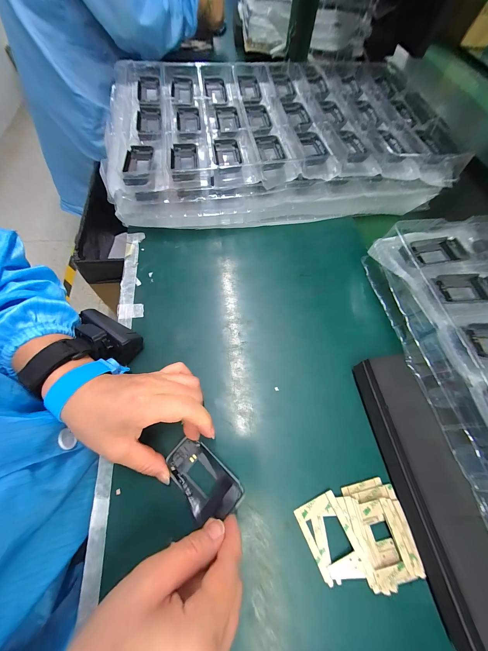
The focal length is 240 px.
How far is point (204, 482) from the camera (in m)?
0.216
